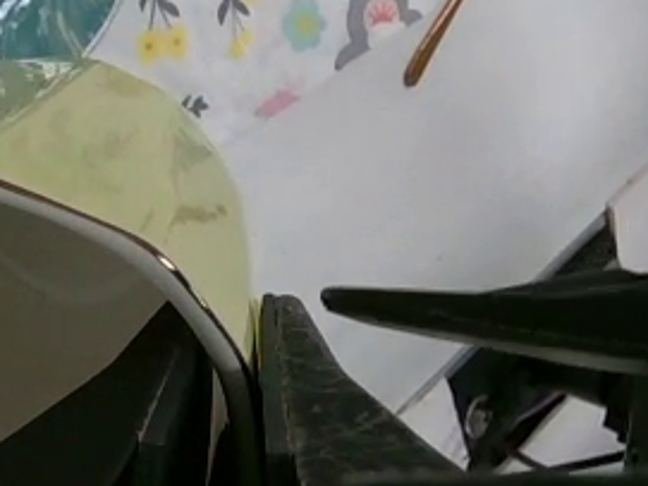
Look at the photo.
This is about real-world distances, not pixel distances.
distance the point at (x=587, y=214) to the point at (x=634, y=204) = 6.0 centimetres
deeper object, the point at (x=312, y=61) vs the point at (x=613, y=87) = The point at (x=613, y=87)
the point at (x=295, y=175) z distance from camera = 47.4 centimetres
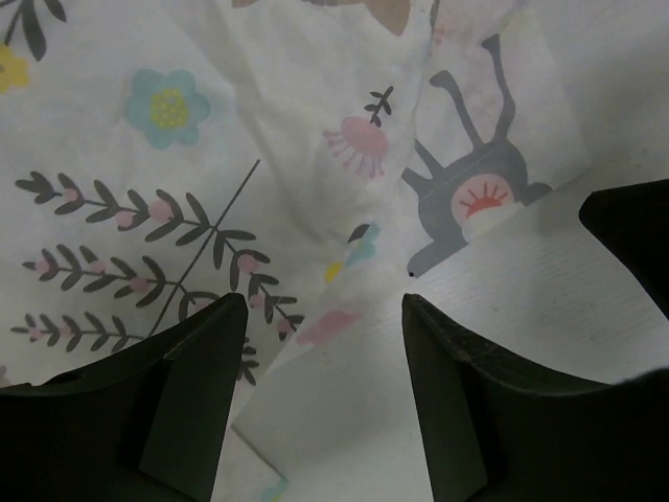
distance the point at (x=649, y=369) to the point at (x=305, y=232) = 18.8 centimetres
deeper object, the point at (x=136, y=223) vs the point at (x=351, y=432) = The point at (x=351, y=432)
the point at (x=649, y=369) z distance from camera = 20.5 centimetres
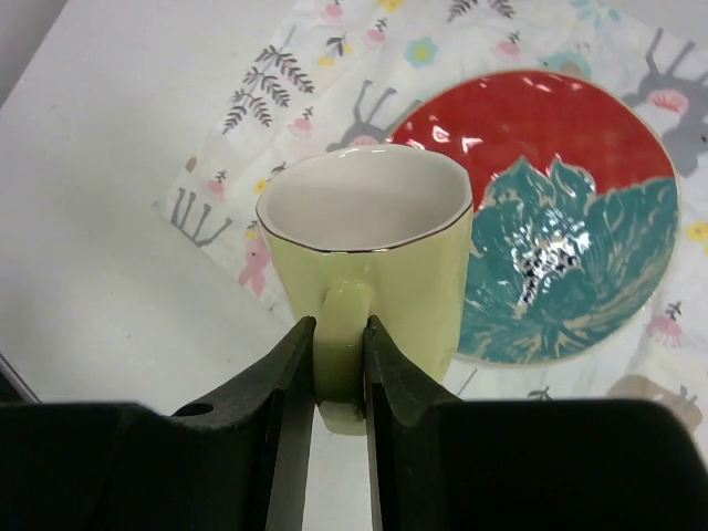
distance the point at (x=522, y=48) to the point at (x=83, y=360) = 48.7 centimetres
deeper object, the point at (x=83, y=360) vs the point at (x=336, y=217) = The point at (x=83, y=360)
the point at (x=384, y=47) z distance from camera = 37.2 centimetres
